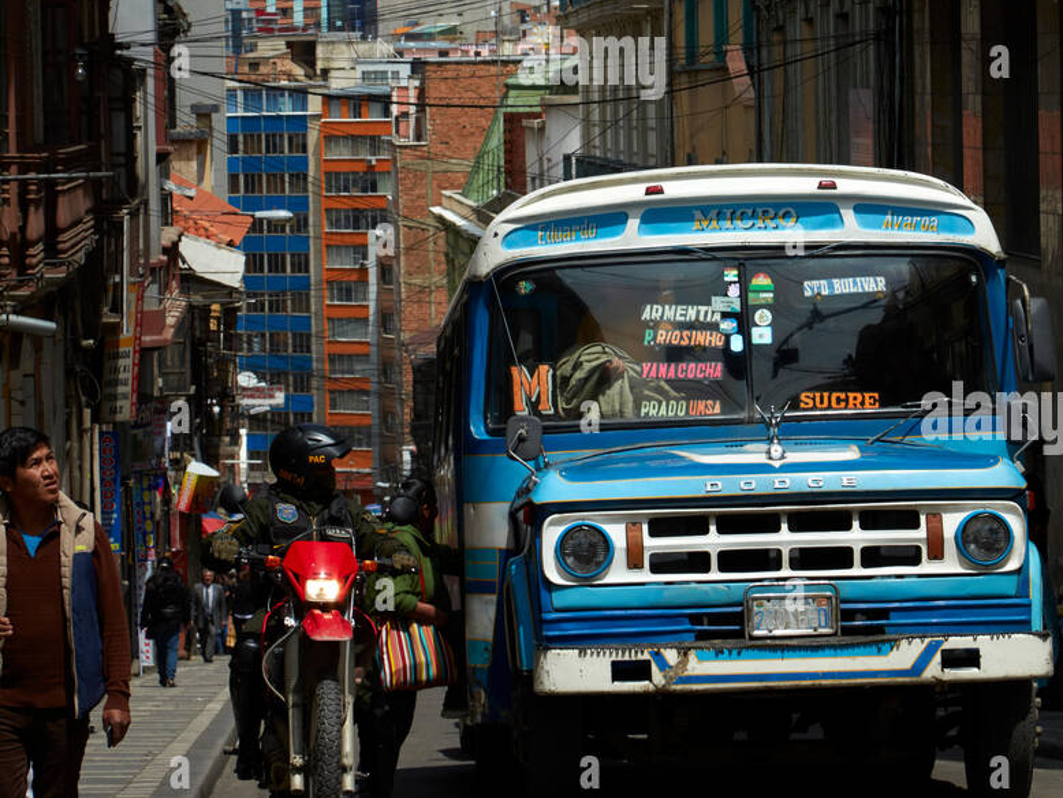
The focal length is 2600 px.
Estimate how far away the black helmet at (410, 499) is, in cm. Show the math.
Edges: (413, 476), (399, 525)
Actual span ≈ 20.0 cm
Span in pixels = √((413 − 399)² + (525 − 476)²) = 51 px
Distance = focal length × actual span / span in pixels = 2600 × 20.0 / 51 = 1019.6 cm
